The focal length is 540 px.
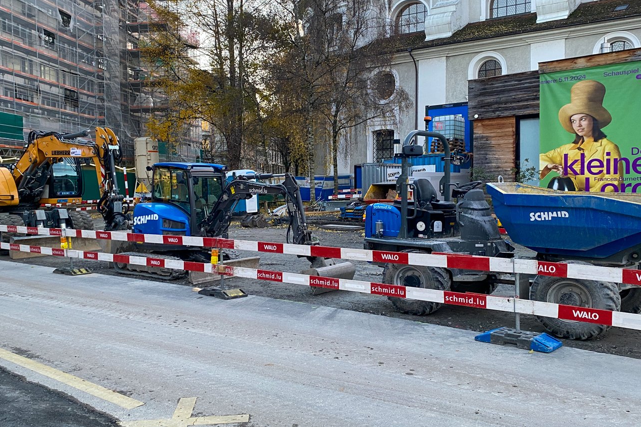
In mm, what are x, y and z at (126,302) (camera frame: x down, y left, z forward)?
(1341, 2935, 8187)

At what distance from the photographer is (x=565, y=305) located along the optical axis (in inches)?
235

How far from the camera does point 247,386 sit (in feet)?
15.5

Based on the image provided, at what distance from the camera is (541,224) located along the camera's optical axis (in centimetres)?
641

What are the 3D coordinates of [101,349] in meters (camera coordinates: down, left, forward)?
(1.46, 2.34, 5.79)

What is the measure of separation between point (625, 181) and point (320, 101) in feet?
43.2

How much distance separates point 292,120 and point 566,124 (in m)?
12.3

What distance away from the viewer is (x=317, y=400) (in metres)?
4.43

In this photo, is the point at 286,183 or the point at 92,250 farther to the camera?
the point at 92,250

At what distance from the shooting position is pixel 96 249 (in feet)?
49.1

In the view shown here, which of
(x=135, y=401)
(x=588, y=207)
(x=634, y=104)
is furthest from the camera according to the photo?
(x=634, y=104)

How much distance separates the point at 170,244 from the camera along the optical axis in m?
10.2

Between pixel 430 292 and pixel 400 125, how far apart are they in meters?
24.1

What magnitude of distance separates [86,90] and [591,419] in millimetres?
36635

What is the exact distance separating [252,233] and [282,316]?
41.9 feet

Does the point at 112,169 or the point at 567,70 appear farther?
the point at 567,70

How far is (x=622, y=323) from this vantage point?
526cm

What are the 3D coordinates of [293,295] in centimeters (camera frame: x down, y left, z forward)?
(133, 44, 881)

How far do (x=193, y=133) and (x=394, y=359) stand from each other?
149 feet

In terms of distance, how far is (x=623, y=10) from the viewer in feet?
82.2

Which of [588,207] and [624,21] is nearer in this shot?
[588,207]

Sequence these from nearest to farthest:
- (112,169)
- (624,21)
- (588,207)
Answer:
(588,207), (112,169), (624,21)

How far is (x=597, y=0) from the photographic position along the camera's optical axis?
27.2 metres
